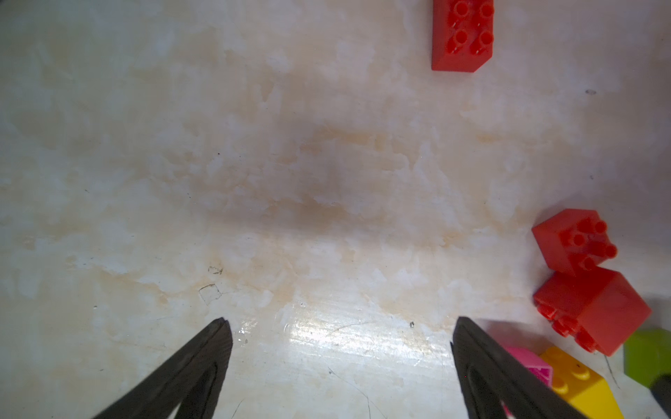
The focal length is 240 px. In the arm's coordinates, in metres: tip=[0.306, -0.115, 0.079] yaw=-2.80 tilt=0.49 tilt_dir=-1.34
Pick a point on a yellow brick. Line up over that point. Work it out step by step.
Yellow brick: pixel (578, 384)
Going straight down, the gripper lands at: (332, 278)
Error right in the image: about 0.154 m
Error up in the image: about -0.058 m
Image right, in the arm's axes = (cos(yaw), sin(yaw)) = (cos(-2.80), sin(-2.80)) = (-0.942, -0.335)
Image up, in the arm's axes = (-sin(yaw), cos(yaw)) = (0.335, -0.942)
Move = error right * image right + error up * image up = 0.154 * (-0.942, -0.335) + (-0.058) * (0.335, -0.942) = (-0.164, 0.003) m
New position = tip + move = (0.306, -0.115) + (-0.164, 0.003) = (0.142, -0.112) m
Distance to move = sqrt((-0.164)^2 + 0.003^2) = 0.164 m
Already lined up (within 0.02 m)? 0.164 >= 0.02, so no
